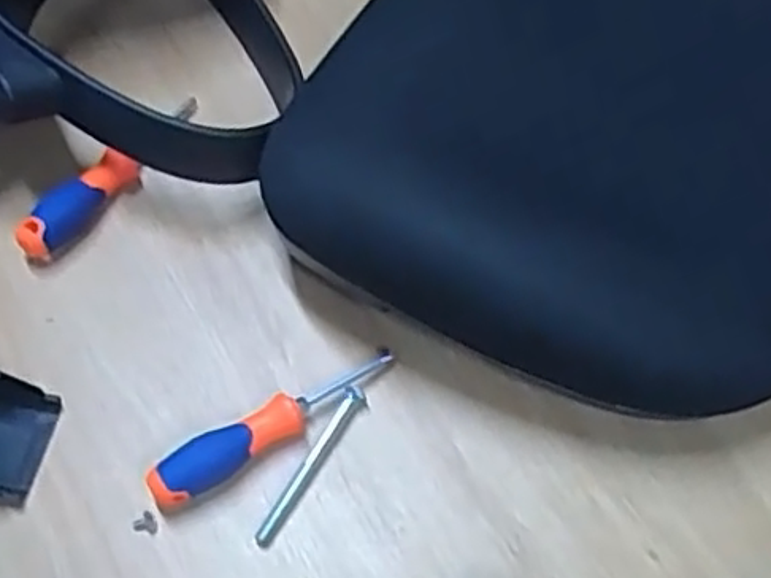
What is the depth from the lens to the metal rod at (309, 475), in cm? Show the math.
Opposite edges: (361, 390), (256, 546)
Physical span across the line of sight ≈ 12.4 cm
Span in the image = √((361 − 256)² + (546 − 390)²) = 188 px
Focal length ≈ 920 px
Depth = focal length × physical span ÷ span in the image = 920 × 12.4 ÷ 188 = 60.7 cm
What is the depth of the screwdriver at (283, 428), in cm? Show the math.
Opposite edges: (151, 499), (391, 353)
Physical span across the line of sight ≈ 18.8 cm
Span in the image = √((391 − 151)² + (499 − 353)²) = 281 px
Depth = focal length × physical span ÷ span in the image = 920 × 18.8 ÷ 281 = 61.6 cm
